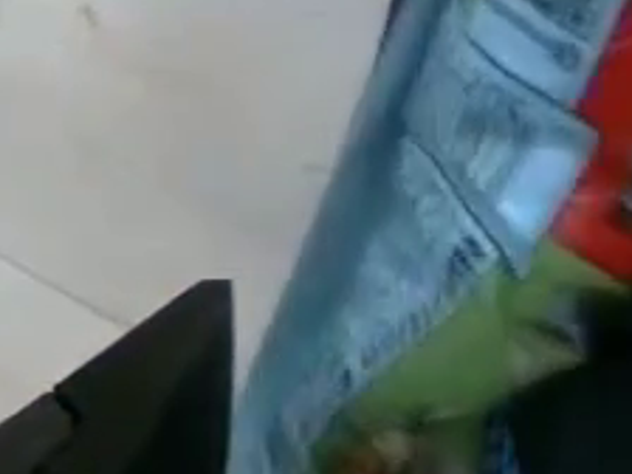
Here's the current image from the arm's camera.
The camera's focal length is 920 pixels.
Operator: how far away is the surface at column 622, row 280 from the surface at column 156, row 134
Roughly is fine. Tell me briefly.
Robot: Roughly 8 cm.
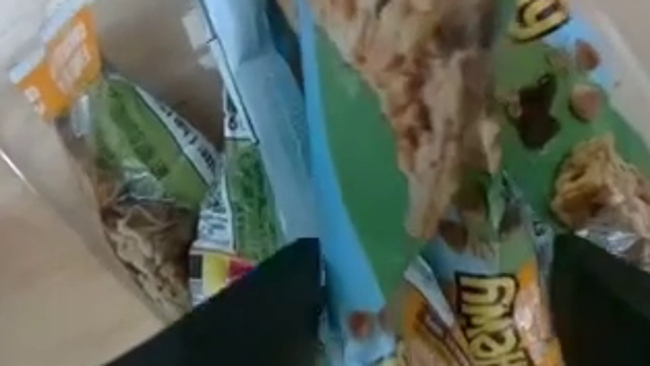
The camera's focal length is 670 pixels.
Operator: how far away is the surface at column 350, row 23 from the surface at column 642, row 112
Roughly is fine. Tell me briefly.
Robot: Roughly 10 cm.
